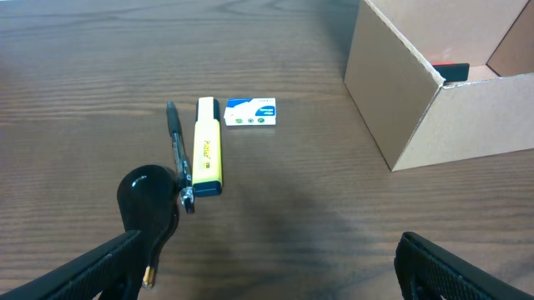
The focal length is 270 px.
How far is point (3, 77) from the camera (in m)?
0.354
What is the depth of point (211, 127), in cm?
26.7
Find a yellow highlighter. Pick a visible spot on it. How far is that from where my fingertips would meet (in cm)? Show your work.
Where the fingertips would meet: pixel (266, 246), depth ≈ 9.5 cm
Yellow highlighter: pixel (206, 150), depth ≈ 24.9 cm
Ahead = object depth − fingertip depth = 24.9 − 9.5 = 15.4 cm
Right of the fingertips ≈ -5.7 cm
Down from the fingertips ≈ -3.4 cm
Straight-line distance = √(ahead² + right² + down²) = √(15.4² + (-5.7)² + (-3.4)²) = 16.8 cm
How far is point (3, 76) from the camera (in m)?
0.356
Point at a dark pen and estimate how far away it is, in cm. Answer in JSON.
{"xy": [173, 121], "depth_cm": 28.2}
